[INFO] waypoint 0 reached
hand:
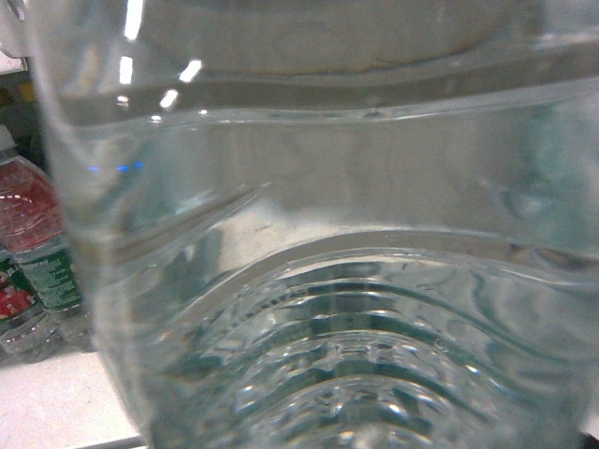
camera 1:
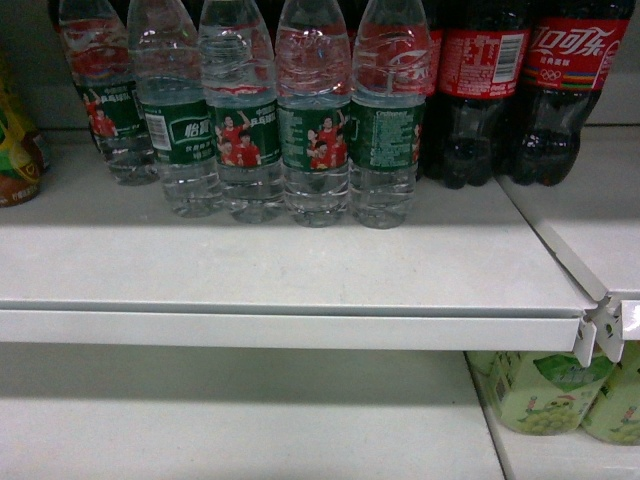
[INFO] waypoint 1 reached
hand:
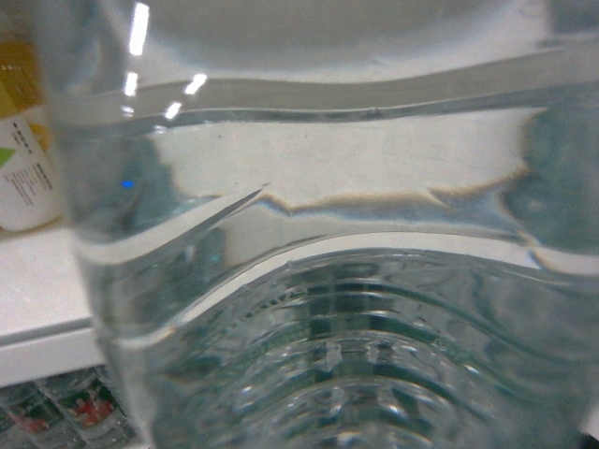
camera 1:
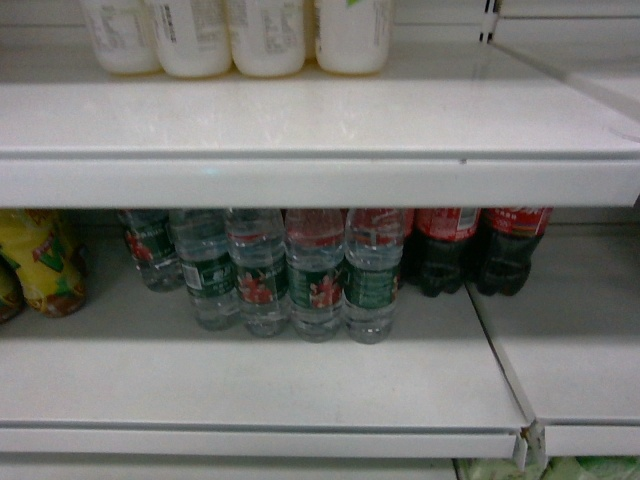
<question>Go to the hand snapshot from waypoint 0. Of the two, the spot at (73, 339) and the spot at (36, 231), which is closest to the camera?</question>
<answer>spot at (36, 231)</answer>
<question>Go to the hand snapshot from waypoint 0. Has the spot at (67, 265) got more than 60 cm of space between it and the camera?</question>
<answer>No.</answer>
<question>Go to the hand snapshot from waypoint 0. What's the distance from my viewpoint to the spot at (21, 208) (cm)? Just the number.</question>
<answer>30.4</answer>
